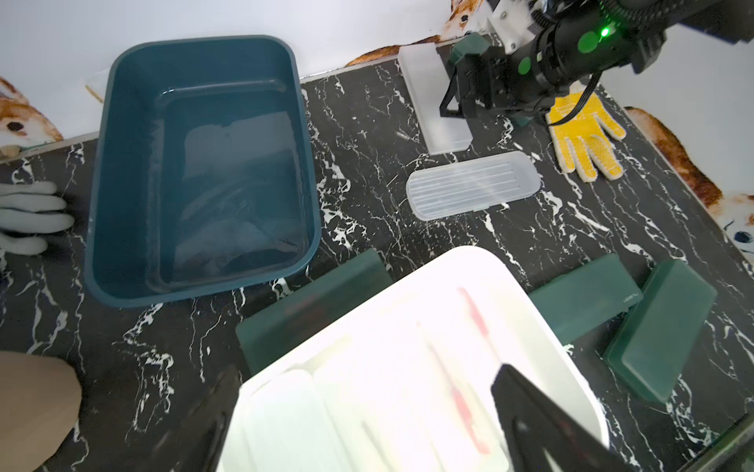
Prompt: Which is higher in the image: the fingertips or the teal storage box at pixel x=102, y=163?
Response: The teal storage box at pixel x=102, y=163.

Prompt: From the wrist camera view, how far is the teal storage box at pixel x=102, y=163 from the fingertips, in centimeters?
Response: Approximately 40.4 centimetres.

